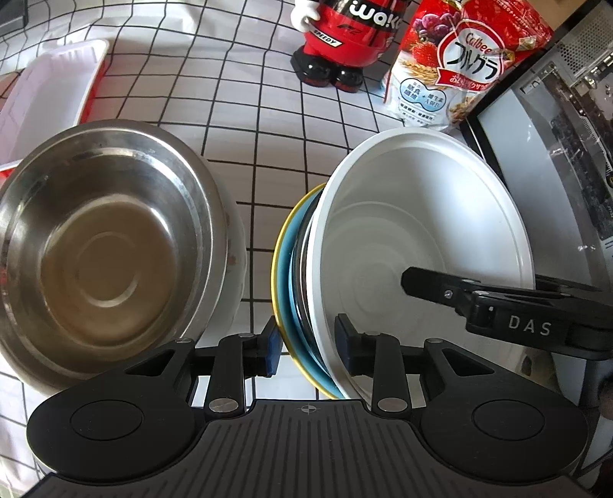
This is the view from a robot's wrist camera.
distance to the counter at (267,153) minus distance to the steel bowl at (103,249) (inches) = 3.2
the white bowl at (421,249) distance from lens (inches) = 6.7
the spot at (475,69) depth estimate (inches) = 10.0
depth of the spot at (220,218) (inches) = 5.8
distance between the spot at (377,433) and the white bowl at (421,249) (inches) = 5.5
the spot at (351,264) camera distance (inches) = 6.3
